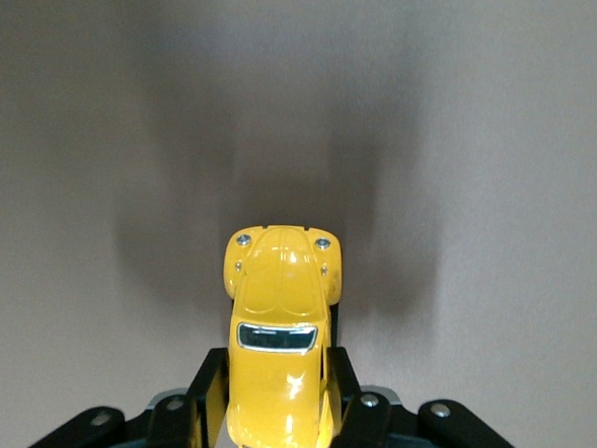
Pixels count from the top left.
Input: depth from camera for the point at (303, 91)
Report lengths in inches. Roughly is fine.
Output: About 6 in
Input: distance from camera to the point at (54, 99) (inches)? Roughly is fine.
Output: About 7 in
Input: What depth does the camera see the point at (512, 330) at (inches)? Roughly is fine.
Output: About 6 in
Input: How far does the camera sit from the point at (315, 0) (inches)? Roughly is fine.
Output: About 6 in
Input: Seen from the camera, which is farther off, the point at (522, 416) or the point at (311, 303)?
Output: The point at (522, 416)
Input: What's the camera depth reading for the point at (51, 48) (inches)? Roughly is fine.
Output: About 6 in
